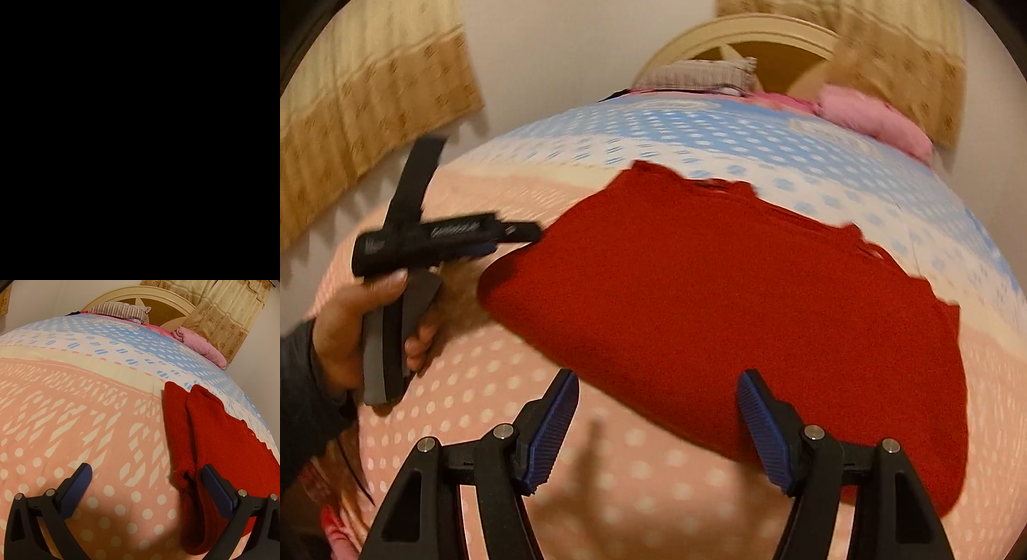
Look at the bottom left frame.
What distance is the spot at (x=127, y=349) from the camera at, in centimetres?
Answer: 31.9 centimetres
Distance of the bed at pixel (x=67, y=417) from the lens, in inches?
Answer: 5.2 inches
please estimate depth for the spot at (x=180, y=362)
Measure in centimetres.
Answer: 45.9 centimetres
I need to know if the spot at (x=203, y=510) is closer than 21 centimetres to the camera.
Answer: yep
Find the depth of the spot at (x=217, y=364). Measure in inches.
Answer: 41.9 inches
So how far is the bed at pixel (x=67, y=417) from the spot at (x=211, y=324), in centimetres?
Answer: 181.2 centimetres
